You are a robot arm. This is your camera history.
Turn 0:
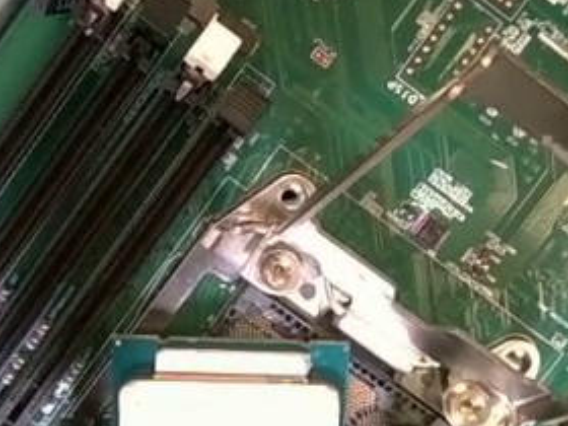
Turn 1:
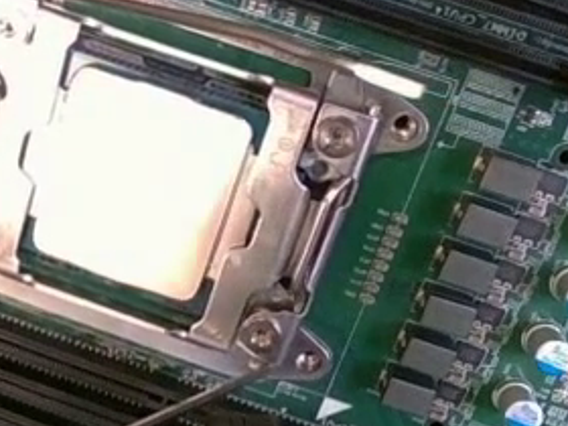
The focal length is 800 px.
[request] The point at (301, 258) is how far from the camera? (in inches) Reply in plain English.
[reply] 6.6 inches.
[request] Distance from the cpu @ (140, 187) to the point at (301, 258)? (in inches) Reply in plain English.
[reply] 1.4 inches
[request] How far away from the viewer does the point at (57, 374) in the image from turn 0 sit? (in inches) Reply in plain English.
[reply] About 6.0 inches.
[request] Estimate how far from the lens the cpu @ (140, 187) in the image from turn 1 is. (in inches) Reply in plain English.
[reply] Depth: 6.3 inches.
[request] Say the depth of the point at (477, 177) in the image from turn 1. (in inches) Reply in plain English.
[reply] It's 6.4 inches away.
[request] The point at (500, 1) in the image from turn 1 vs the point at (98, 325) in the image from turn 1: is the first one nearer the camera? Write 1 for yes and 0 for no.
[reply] 1
